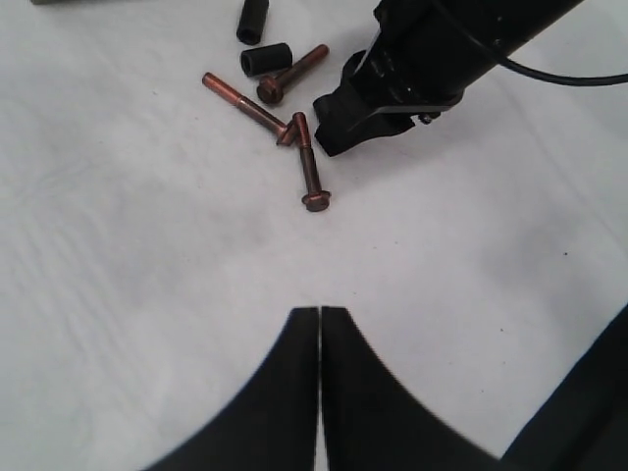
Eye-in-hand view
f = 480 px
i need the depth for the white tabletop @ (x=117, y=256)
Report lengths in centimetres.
29.0 cm.
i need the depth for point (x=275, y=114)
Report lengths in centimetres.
35.5 cm.
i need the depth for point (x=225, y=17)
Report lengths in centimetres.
36.2 cm.
